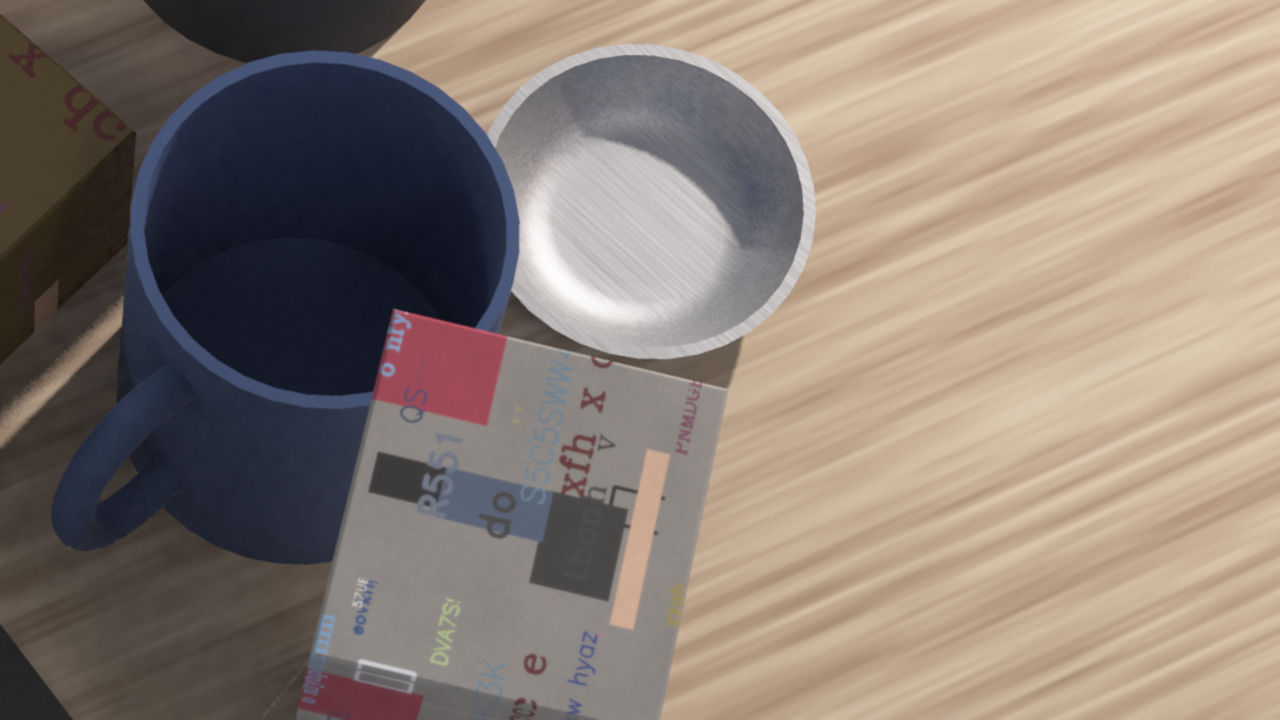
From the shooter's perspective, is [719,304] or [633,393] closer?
[633,393]

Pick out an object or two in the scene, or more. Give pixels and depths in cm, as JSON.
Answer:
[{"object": "bowl", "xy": [653, 200], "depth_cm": 114.8}]

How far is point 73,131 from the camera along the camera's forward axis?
3.490ft

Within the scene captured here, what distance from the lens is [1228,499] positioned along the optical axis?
1.14 metres

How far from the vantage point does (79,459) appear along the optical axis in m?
1.02

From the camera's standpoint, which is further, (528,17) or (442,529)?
(528,17)

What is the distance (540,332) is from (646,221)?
0.131 feet

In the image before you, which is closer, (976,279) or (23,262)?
(23,262)

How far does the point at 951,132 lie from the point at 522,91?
115 millimetres

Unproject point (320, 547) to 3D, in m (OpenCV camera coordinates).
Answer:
(-0.077, 0.045, 1.093)

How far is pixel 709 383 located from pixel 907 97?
9.7 centimetres

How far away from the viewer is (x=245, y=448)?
1037mm

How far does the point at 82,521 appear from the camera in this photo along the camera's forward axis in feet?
3.39

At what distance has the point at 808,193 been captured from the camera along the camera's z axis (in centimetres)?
113.9

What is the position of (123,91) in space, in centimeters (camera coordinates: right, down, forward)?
(-13.0, -6.7, 114.4)

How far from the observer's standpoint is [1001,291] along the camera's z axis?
1.16 m

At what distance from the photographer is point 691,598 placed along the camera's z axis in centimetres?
111.4

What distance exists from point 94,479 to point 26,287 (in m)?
0.08
